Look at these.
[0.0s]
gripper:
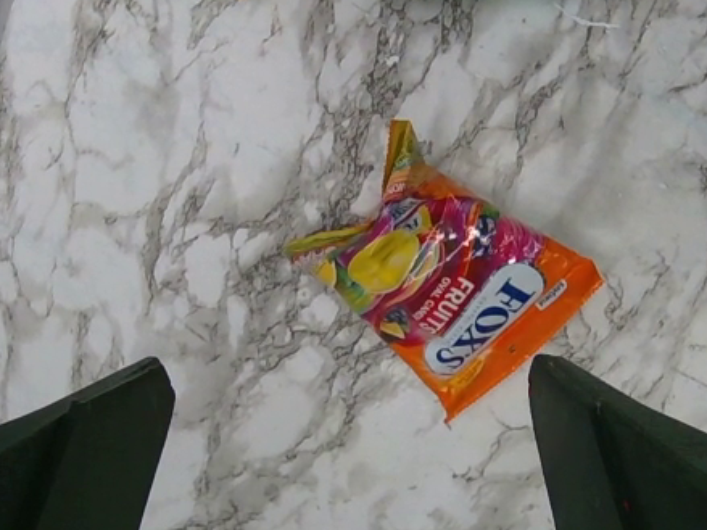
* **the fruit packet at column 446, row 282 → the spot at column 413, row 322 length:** 4 cm
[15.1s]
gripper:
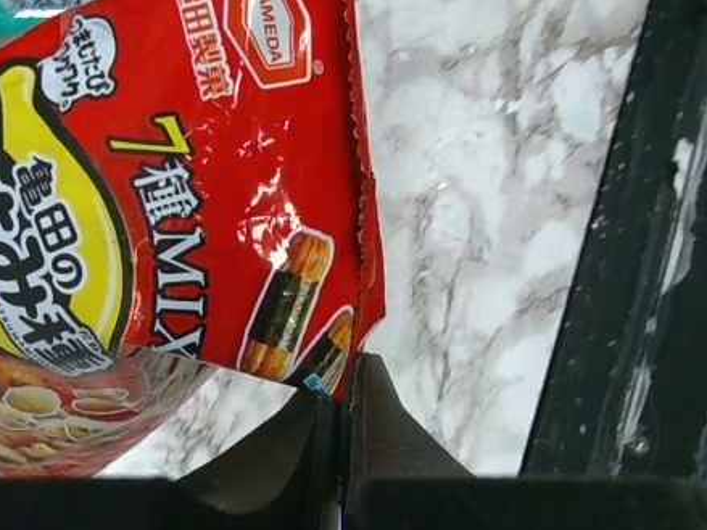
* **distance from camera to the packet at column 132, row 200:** 10 cm
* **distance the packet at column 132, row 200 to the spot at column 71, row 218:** 1 cm
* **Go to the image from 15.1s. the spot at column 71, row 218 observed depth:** 10 cm
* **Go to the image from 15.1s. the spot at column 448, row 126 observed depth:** 40 cm
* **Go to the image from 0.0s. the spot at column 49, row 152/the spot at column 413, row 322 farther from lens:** the spot at column 49, row 152
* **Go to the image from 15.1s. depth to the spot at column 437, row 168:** 39 cm
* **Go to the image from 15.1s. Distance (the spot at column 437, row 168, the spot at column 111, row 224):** 31 cm
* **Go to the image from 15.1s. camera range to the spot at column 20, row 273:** 10 cm
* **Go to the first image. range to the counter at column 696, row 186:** 34 cm
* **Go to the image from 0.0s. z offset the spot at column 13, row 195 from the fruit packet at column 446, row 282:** 18 cm
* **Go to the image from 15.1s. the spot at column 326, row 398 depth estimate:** 11 cm
